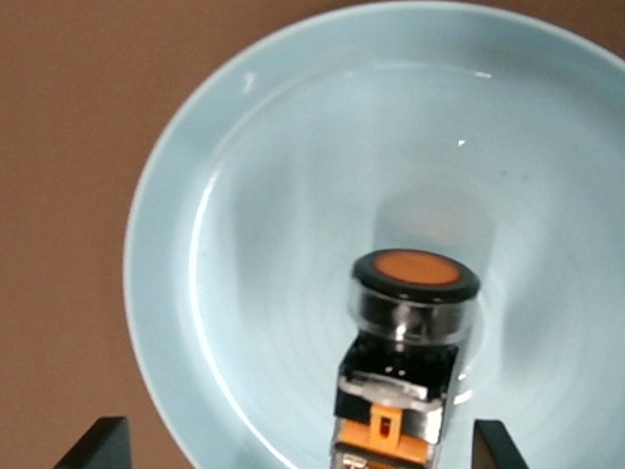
Input: Does pixel <357, 182> lie beyond 20 in of the camera?
A) Yes
B) No
Output: B)
Input: Does the switch at <406, 363> lie beyond 14 in of the camera?
A) No
B) Yes
Output: A)
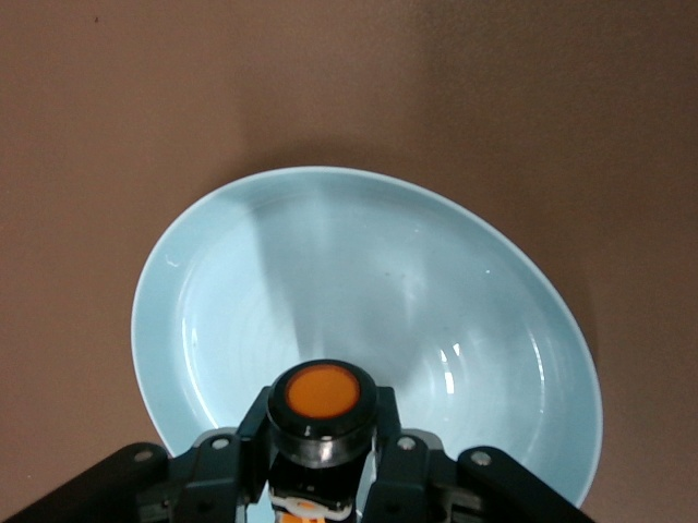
Input: Does pixel <395, 368> lie beyond 4 in of the camera?
A) No
B) Yes
Output: B)
Input: Does the pale blue plate at <480, 328> lie beyond 4 in of the camera?
A) No
B) Yes
Output: B)
